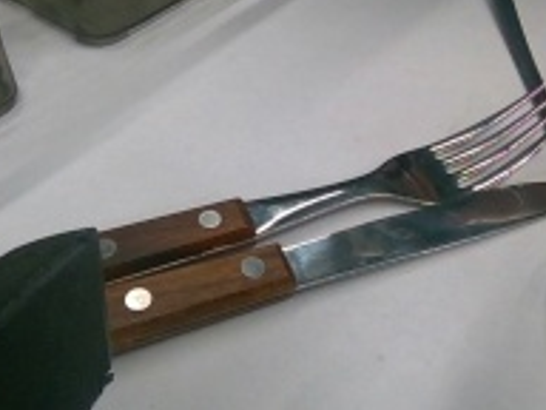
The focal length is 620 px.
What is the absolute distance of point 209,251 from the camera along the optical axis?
16.3cm

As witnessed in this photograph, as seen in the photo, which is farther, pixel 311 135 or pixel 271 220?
pixel 311 135

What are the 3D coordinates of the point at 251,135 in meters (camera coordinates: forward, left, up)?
(0.200, 0.006, 0.022)

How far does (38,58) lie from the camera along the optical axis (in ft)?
0.727

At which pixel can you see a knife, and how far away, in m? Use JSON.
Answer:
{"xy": [382, 243], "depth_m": 0.168}

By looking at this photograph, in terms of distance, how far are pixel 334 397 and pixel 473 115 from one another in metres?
0.117

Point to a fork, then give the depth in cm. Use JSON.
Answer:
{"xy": [362, 180], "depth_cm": 18.3}

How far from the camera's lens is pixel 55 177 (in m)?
0.186

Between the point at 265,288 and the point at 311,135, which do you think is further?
the point at 311,135

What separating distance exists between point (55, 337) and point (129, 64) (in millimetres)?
161

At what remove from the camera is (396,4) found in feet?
0.839

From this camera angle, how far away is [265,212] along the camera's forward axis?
17.2 centimetres

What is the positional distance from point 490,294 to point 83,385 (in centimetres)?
11.6

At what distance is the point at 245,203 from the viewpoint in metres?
0.174

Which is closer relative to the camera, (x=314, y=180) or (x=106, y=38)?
(x=314, y=180)

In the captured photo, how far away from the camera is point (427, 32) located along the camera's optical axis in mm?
243

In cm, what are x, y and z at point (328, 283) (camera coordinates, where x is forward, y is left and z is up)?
(16.4, -1.5, -2.1)

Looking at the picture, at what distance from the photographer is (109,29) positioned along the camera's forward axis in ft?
0.739

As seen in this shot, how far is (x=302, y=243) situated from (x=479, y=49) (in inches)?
4.82
